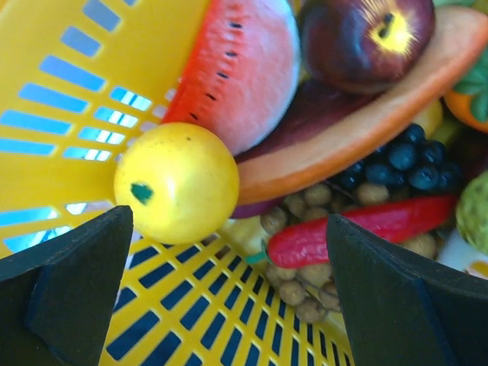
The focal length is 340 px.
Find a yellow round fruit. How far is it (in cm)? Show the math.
Position in the image: (176, 183)
Edge pixels: (141, 134), (212, 232)
Size in pixels = sqrt((212 - 141)**2 + (232 - 134)**2) = 121 px
Real size ~ 7.5 cm
Distance from the camera = focal length * real size / size in pixels = 340 * 7.5 / 121 = 21.1 cm
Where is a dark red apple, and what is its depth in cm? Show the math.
Position in the image: (368, 17)
Edge pixels: (300, 34), (435, 26)
Size in pixels = sqrt((435 - 300)**2 + (34 - 26)**2) = 135 px
Real size ~ 7.4 cm
Distance from the camera = focal length * real size / size in pixels = 340 * 7.4 / 135 = 18.6 cm
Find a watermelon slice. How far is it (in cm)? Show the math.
Position in the image: (245, 62)
Edge pixels: (196, 41), (298, 81)
Size in pixels = sqrt((298 - 196)**2 + (81 - 41)**2) = 110 px
Real size ~ 7.3 cm
Distance from the camera = focal length * real size / size in pixels = 340 * 7.3 / 110 = 22.6 cm
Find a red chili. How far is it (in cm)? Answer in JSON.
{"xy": [392, 222], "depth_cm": 22.7}
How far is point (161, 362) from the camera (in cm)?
15.2
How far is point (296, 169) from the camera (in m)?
0.24
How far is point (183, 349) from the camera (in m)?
0.17
